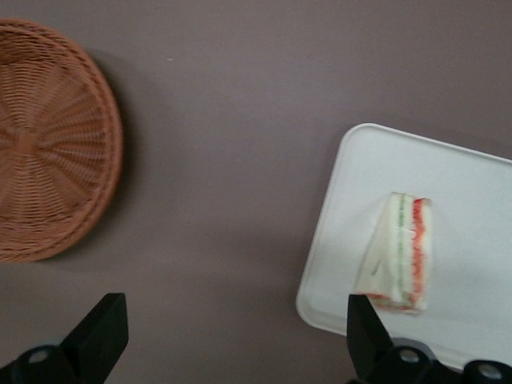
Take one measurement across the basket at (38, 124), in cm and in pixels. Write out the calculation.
Actual size ≈ 27.9 cm
Opposite edges: (38, 24), (38, 259)
Apparent size = 259 - 24 = 235 px
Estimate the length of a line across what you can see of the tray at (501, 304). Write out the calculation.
Actual size ≈ 25.6 cm
Opposite edges: (434, 352), (491, 156)
Apparent size = √((491 - 434)² + (352 - 156)²) = 204 px
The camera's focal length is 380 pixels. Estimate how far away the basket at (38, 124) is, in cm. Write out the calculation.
Depth = focal length × actual size / apparent size = 380 × 27.9 / 235 = 45.1 cm
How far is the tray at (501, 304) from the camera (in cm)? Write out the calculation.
Depth = focal length × actual size / apparent size = 380 × 25.6 / 204 = 47.7 cm
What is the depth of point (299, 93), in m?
0.473
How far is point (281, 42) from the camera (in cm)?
47.1
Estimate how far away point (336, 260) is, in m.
0.478
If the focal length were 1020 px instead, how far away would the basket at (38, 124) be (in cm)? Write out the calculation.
Depth = focal length × actual size / apparent size = 1020 × 27.9 / 235 = 121.1 cm
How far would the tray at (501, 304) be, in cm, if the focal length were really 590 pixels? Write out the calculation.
Depth = focal length × actual size / apparent size = 590 × 25.6 / 204 = 74.0 cm
